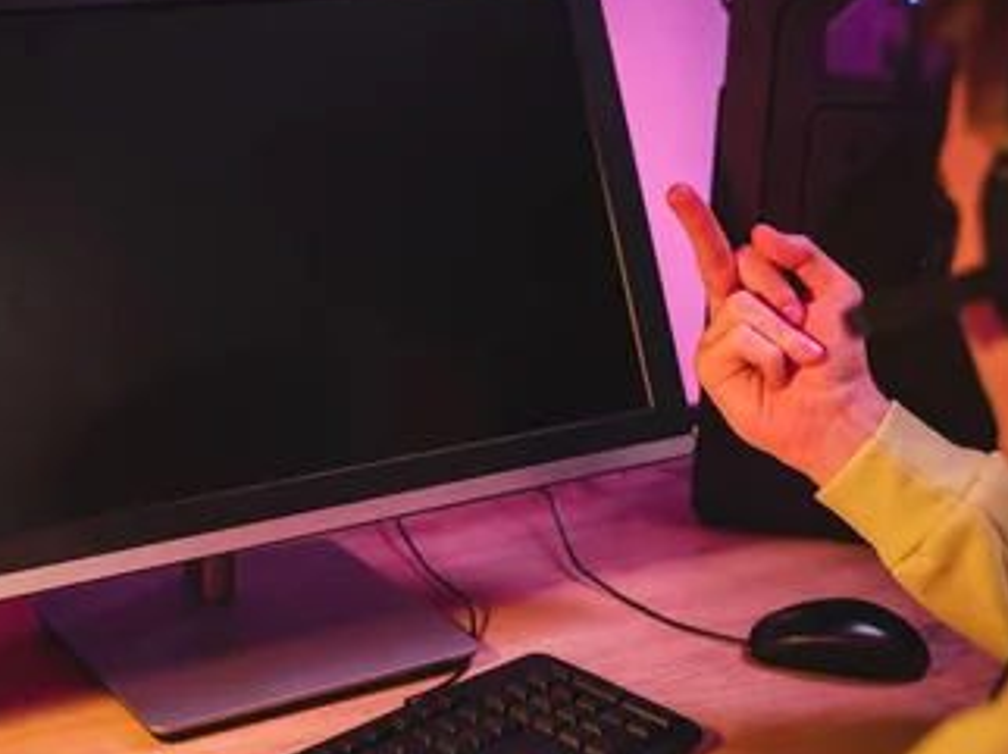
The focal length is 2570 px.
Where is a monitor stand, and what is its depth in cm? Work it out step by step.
Position in the image: (248, 636)
Opposite edges: (61, 639), (474, 639)
Size in pixels = 474 - 61 = 413 px
Actual size ≈ 23.0 cm
Distance = focal length * actual size / size in pixels = 2570 * 23.0 / 413 = 143.1 cm
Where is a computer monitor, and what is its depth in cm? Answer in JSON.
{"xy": [198, 289], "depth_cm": 135.6}
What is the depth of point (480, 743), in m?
1.304
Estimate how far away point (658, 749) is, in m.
1.306
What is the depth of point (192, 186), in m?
1.352
